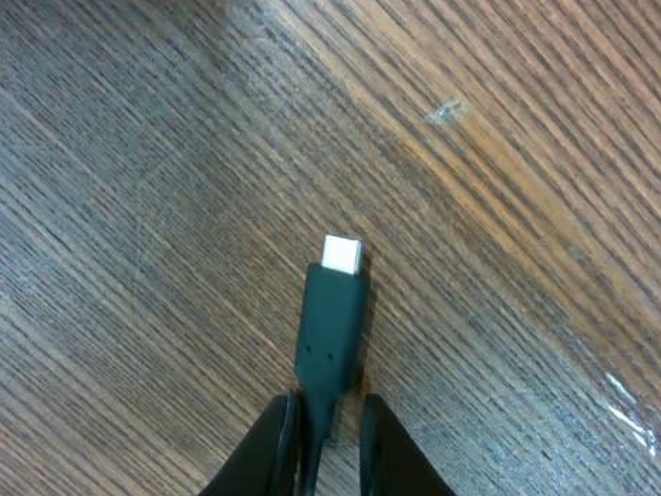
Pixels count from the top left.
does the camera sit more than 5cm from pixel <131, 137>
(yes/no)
yes
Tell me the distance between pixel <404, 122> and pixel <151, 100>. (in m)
~0.05m
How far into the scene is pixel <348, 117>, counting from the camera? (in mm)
~88mm
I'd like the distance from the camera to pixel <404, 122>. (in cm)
~9cm
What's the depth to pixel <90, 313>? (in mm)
~95mm
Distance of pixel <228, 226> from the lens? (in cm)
~9cm
